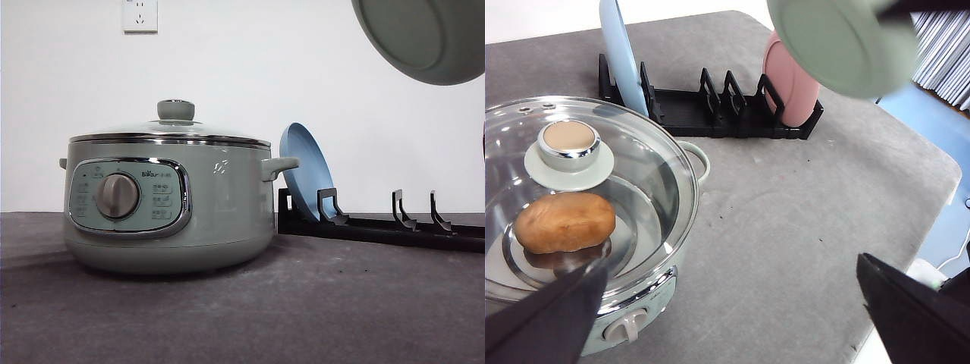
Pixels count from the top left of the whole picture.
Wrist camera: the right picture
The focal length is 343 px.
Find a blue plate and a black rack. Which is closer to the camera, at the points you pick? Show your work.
Blue plate: at (621, 53), depth ≈ 46.7 cm
Black rack: at (712, 114), depth ≈ 64.6 cm
Compare the depths: 46.7 < 64.6
Closer to the camera: blue plate
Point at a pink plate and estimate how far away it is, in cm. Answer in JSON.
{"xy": [788, 87], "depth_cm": 62.5}
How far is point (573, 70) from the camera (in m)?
0.664
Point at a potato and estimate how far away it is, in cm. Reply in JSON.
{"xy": [564, 222], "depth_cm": 33.9}
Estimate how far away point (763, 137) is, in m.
0.692
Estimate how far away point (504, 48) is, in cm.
64.7
